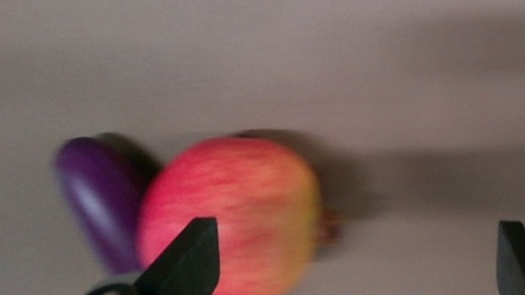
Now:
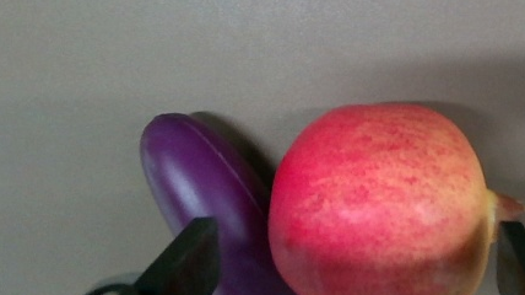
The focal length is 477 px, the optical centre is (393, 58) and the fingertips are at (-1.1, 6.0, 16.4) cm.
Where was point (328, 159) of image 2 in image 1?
[174, 190]
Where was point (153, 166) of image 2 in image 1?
[64, 185]
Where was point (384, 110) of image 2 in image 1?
[230, 147]
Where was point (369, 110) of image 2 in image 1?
[218, 147]
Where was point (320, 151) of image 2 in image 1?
[170, 183]
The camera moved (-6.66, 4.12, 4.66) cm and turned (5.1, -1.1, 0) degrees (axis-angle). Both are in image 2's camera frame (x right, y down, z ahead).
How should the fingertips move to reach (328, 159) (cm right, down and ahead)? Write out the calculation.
In image 1: (174, 190)
Lens distortion: small
Without the rotation = (174, 190) rotated by (-5.1, 1.1, 0) degrees = (179, 236)
Parallax in x = 179 - 328 = -149 px
Pixels from centre = 179 - 393 = -214 px
Depth = (focal length * move right - pixels from centre * move ahead) / parallax = (477 * (-6.66) - (-214) * 4.66) / (-149) = (-3176.82 - (-997.24)) / (-149) = -2179.58 / (-149) = 14.6 cm
Right of the camera = (x - centre x) * depth / focal length = (328 - 393) * 14.6 / 477 = -2.0 cm
Down from the camera = (y - centre y) * depth / focal length = (159 - 58) * 14.6 / 477 = 3.1 cm
Offset = (right, down, depth) - fingertips = (-2.0, 3.1, 14.6) - (-1.1, 6.0, 16.4) = (-0.9, -2.9, -1.8) cm
Between the fingers? no
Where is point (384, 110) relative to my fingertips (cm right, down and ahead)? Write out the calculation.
In image 1: (230, 147)
Lens distortion: small
Without the rotation = (230, 147) rotated by (-5.1, 1.1, 0) degrees = (237, 191)
Parallax in x = 237 - 384 = -147 px
Pixels from centre = 237 - 393 = -156 px
Depth = (focal length * move right - pixels from centre * move ahead) / parallax = (477 * (-6.66) - (-156) * 4.66) / (-147) = (-3176.82 - (-726.96)) / (-147) = -2449.86 / (-147) = 16.7 cm
Right of the camera = (x - centre x) * depth / focal length = (384 - 393) * 16.7 / 477 = -0.3 cm
Down from the camera = (y - centre y) * depth / focal length = (110 - 58) * 16.7 / 477 = 1.8 cm
Offset = (right, down, depth) - fingertips = (-0.3, 1.8, 16.7) - (-1.1, 6.0, 16.4) = (0.8, -4.2, 0.3) cm
Between the fingers? no
